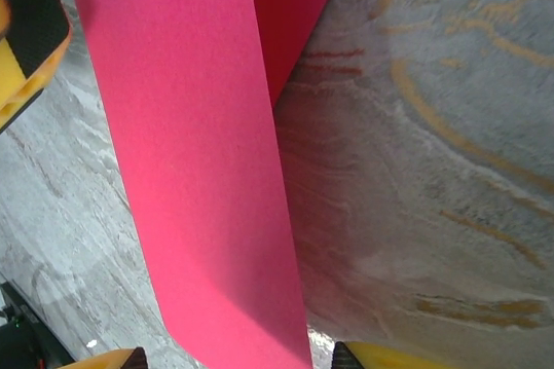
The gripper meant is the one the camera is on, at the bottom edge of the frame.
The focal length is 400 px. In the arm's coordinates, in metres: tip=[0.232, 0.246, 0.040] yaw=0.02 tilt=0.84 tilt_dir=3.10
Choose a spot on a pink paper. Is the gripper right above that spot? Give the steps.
Pink paper: pixel (175, 40)
Going straight down, the gripper lands at: (314, 311)
Error right in the image ≈ -0.034 m
Error up in the image ≈ 0.071 m
Image right, in the arm's axes = (cos(yaw), sin(yaw)) = (cos(0.02), sin(0.02)) = (1.000, 0.020)
Image up, in the arm's axes = (-sin(yaw), cos(yaw)) = (-0.020, 1.000)
Move = error right × image right + error up × image up = -0.034 × (1.000, 0.020) + 0.071 × (-0.020, 1.000) = (-0.035, 0.070) m
New position = tip + move = (0.232, 0.246) + (-0.035, 0.070) = (0.197, 0.316) m
Distance to move = √((-0.035)² + 0.070²) = 0.078 m
Lined up (within 0.02 m)? 0.078 ≥ 0.02, so no
